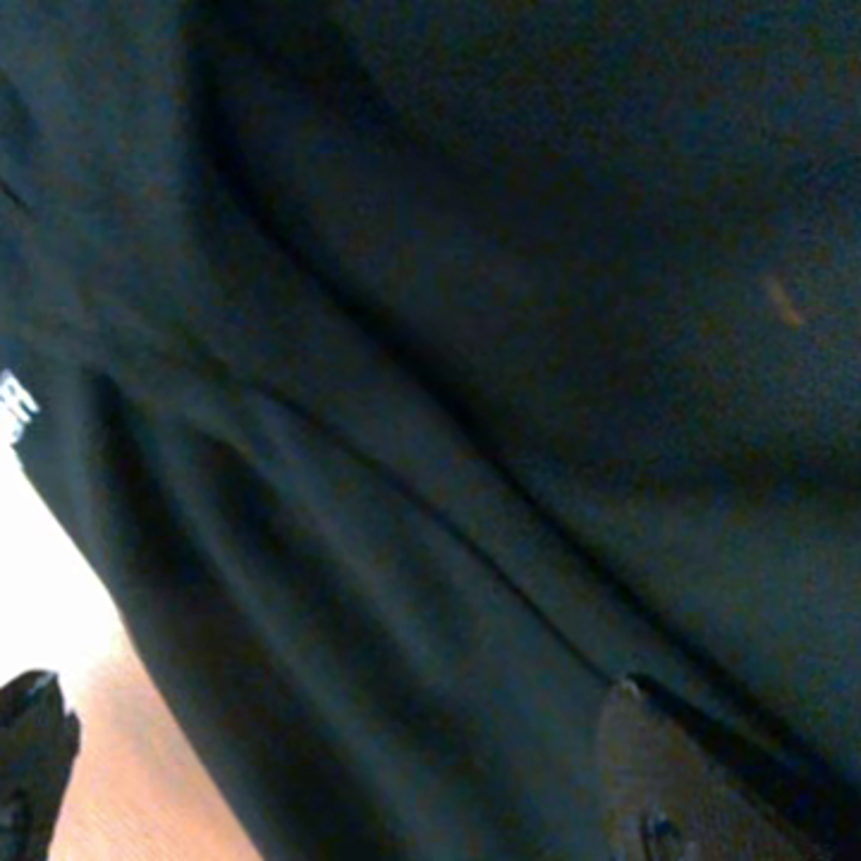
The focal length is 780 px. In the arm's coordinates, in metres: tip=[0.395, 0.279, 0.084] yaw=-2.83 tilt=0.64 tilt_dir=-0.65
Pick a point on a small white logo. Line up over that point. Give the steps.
Small white logo: at (13, 405)
Spot straight below the gripper: (486, 614)
Error right in the image ≈ -0.140 m
Error up in the image ≈ 0.052 m
Image right, in the arm's axes = (cos(yaw), sin(yaw)) = (cos(-2.83), sin(-2.83)) = (-0.952, -0.307)
Image up, in the arm's axes = (-sin(yaw), cos(yaw)) = (0.307, -0.952)
Move = error right × image right + error up × image up = -0.140 × (-0.952, -0.307) + 0.052 × (0.307, -0.952) = (0.149, -0.007) m
New position = tip + move = (0.395, 0.279) + (0.149, -0.007) = (0.544, 0.272) m
Distance to move = √(0.149² + (-0.007)²) = 0.149 m
Lined up before moving (within 0.02 m)? 0.149 ≥ 0.02, so no
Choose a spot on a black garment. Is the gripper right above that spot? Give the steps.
Black garment: at (539, 321)
Spot straight below the gripper: (486, 614)
Error right in the image ≈ 0.013 m
Error up in the image ≈ 0.066 m
Image right, in the arm's axes = (cos(yaw), sin(yaw)) = (cos(-2.83), sin(-2.83)) = (-0.952, -0.307)
Image up, in the arm's axes = (-sin(yaw), cos(yaw)) = (0.307, -0.952)
Move = error right × image right + error up × image up = 0.013 × (-0.952, -0.307) + 0.066 × (0.307, -0.952) = (0.008, -0.067) m
New position = tip + move = (0.395, 0.279) + (0.008, -0.067) = (0.403, 0.212) m
Distance to move = √(0.008² + (-0.067)²) = 0.067 m
Lined up (within 0.02 m)? 0.067 ≥ 0.02, so no
